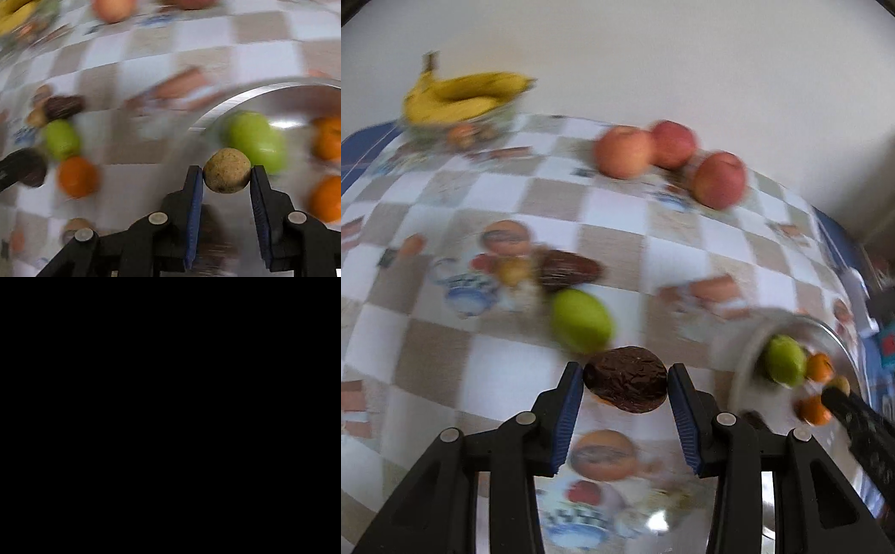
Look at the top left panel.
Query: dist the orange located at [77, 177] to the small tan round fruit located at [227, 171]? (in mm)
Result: About 143 millimetres
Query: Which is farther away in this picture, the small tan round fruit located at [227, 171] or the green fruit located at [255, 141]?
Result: The green fruit
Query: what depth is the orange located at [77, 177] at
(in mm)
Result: About 204 millimetres
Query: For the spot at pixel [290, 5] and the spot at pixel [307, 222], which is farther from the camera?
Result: The spot at pixel [290, 5]
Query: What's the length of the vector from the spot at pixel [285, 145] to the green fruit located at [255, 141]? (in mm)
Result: About 42 millimetres
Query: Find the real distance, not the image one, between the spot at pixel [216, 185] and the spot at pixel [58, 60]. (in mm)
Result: About 315 millimetres
